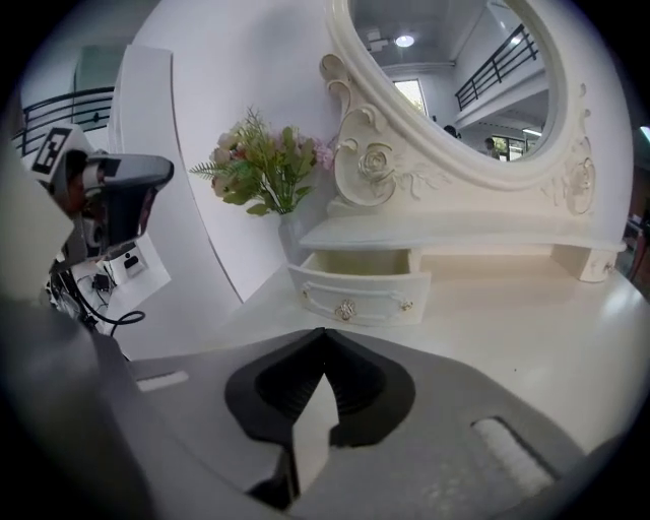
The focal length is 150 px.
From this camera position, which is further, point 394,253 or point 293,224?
point 293,224

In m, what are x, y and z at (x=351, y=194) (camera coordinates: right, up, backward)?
(0.055, 0.125, -0.291)

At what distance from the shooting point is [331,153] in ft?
0.847

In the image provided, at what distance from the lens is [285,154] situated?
0.810 ft

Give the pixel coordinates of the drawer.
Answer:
[361, 293]

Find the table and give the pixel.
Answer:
(528, 315)

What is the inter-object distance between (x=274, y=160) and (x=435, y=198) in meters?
0.304

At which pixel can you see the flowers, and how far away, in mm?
(266, 161), 243 mm

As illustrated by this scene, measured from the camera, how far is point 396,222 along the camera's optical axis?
23.7cm

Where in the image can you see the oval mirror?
(457, 71)

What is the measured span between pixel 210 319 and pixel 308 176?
2.788 ft

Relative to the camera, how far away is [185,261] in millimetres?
566

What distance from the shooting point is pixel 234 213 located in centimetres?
53.4

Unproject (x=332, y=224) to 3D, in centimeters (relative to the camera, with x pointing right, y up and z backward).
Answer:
(1.6, 6.2, -28.9)

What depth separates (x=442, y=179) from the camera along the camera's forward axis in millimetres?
216

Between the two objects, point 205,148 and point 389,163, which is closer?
point 389,163

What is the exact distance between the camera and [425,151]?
0.661 feet

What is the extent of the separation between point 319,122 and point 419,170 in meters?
0.233

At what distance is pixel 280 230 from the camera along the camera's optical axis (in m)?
0.324

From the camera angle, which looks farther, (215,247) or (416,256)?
(215,247)

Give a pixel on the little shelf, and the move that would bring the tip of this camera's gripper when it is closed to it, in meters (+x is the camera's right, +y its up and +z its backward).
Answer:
[407, 236], offset (0.115, 0.080, -0.077)

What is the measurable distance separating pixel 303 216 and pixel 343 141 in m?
0.194
